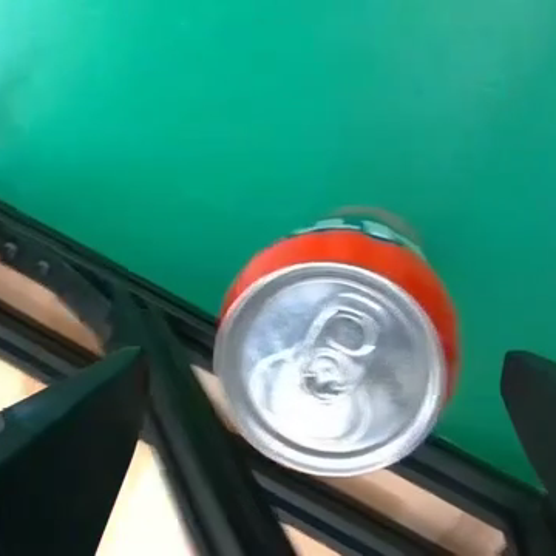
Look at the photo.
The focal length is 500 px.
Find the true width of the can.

6.0 centimeters

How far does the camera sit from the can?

11.7 centimeters

